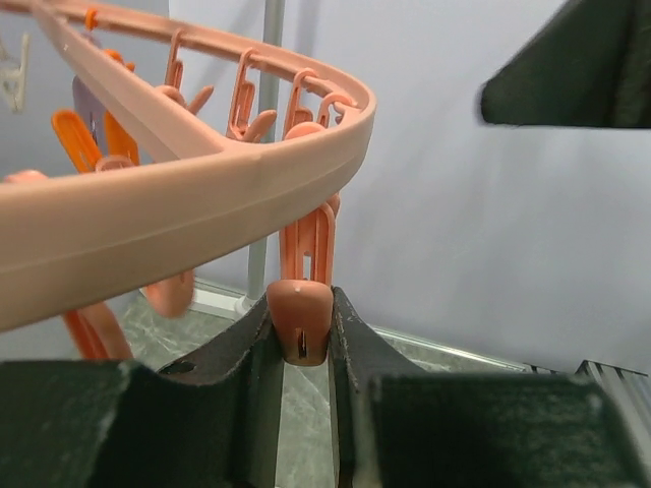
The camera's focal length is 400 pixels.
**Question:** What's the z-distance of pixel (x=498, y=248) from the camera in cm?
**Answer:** 58.3

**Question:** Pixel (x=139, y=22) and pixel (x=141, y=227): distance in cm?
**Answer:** 22.0

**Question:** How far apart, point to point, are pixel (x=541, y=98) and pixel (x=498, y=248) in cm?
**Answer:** 47.2

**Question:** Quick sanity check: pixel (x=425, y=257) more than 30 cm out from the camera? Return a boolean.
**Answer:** True

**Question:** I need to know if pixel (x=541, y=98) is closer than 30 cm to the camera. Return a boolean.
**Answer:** True

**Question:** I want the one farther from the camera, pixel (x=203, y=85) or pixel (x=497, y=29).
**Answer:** pixel (x=203, y=85)

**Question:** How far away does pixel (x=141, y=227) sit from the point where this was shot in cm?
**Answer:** 6.2

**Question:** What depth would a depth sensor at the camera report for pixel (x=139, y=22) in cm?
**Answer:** 22.5

